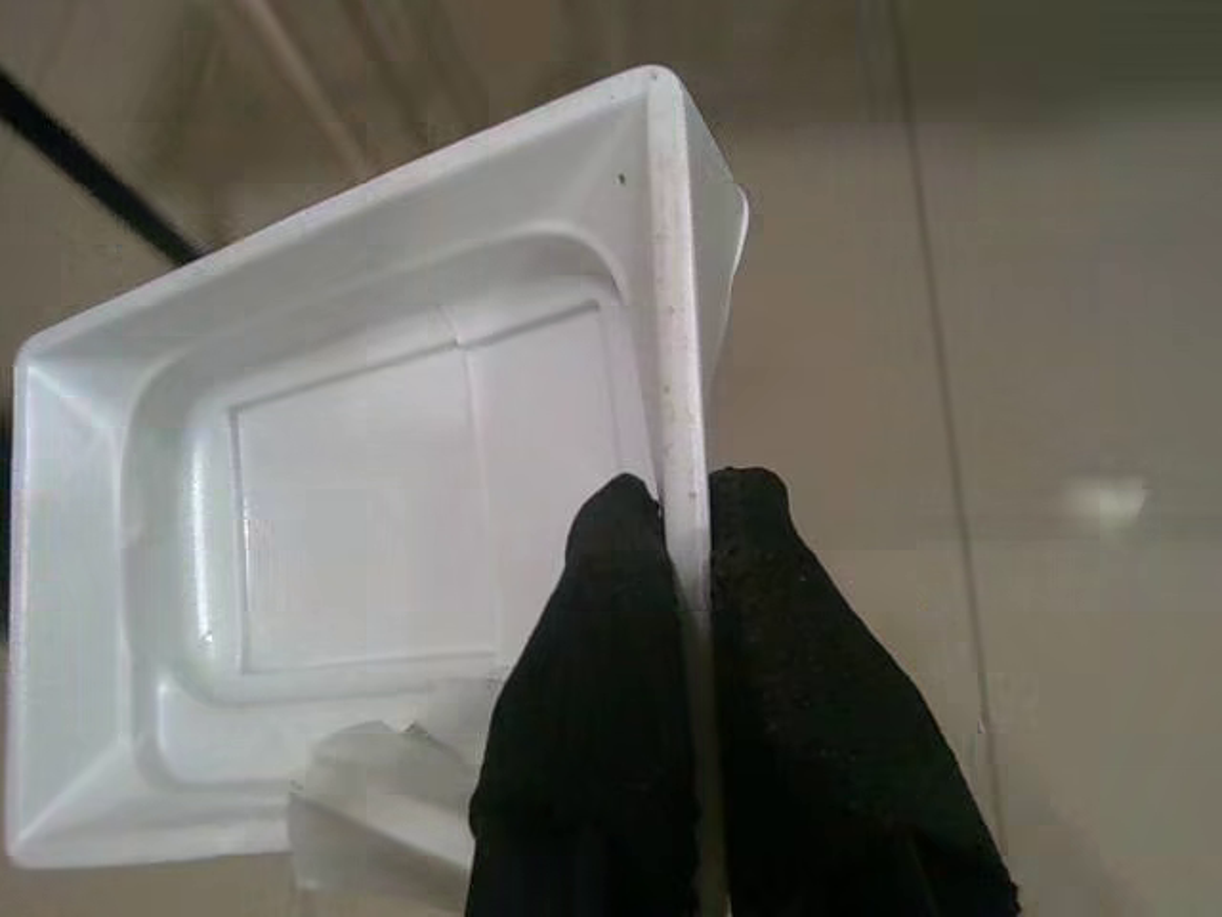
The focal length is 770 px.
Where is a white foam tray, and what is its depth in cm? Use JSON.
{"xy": [312, 457], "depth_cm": 18.0}
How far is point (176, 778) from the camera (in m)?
0.181
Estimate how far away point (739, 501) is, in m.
0.079
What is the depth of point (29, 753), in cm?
17.0
